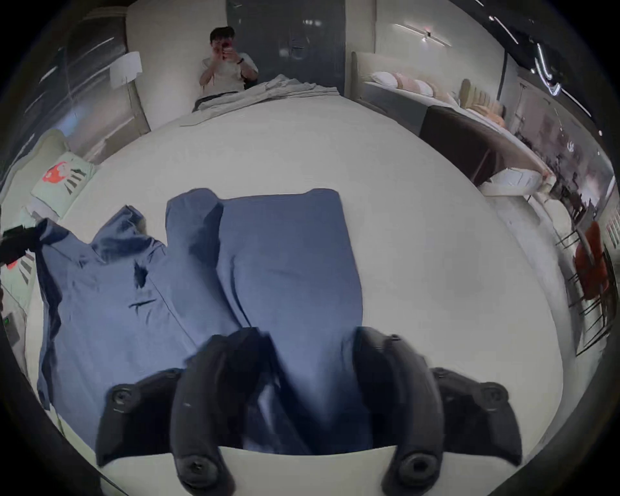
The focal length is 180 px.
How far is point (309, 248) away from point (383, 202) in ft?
0.35

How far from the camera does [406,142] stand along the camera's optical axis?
0.987 ft

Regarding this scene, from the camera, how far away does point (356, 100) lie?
75.65 inches

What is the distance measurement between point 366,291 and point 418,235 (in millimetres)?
85

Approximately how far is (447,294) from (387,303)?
0.196ft

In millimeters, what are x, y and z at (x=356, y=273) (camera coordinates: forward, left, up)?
(132, -34, -18)

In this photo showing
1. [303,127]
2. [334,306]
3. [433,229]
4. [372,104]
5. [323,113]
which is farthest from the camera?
[372,104]

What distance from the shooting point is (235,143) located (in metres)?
0.29

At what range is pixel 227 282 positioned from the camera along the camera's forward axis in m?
0.12

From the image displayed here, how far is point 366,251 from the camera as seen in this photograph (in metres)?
0.15

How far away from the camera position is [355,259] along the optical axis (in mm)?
147

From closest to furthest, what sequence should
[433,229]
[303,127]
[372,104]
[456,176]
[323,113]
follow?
[433,229] → [456,176] → [303,127] → [323,113] → [372,104]

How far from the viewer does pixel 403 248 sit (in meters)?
0.15

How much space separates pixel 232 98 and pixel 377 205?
842 mm

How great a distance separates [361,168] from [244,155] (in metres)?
0.18

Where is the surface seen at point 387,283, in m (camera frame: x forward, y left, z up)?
(0.134, -0.061, -0.027)

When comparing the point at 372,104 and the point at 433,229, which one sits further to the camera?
the point at 372,104

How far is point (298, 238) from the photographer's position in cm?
14.4

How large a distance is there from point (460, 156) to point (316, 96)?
1.00 meters

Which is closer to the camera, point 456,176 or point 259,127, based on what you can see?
point 456,176

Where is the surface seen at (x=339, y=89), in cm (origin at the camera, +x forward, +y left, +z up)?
(192.0, -40.9, 223.8)

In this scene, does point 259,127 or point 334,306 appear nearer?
point 334,306

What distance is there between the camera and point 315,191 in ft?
0.59
